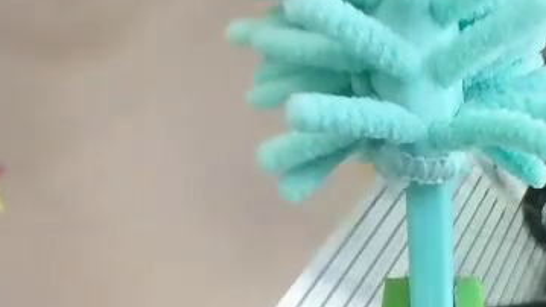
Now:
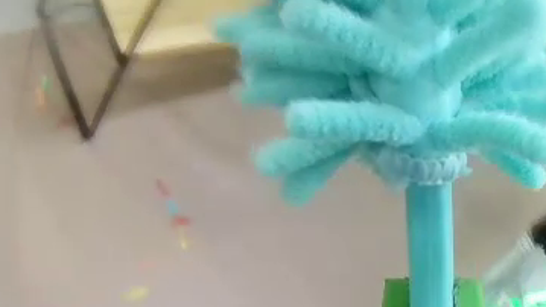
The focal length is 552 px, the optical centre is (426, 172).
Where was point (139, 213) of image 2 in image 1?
out of view
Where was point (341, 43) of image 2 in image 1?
moved
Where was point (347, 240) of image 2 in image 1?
[224, 125]
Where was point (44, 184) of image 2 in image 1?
out of view
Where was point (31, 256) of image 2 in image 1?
out of view
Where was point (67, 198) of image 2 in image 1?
out of view
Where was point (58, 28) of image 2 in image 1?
out of view
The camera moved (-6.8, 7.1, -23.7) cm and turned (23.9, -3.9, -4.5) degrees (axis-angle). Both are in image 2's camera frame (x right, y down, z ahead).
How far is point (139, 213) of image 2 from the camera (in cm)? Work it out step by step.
In image 1: out of view, so can't triangulate
Estimated depth ≈ 57.6 cm
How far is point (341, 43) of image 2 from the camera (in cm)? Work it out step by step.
In image 1: it moved, so can't triangulate
Estimated depth ≈ 10.1 cm
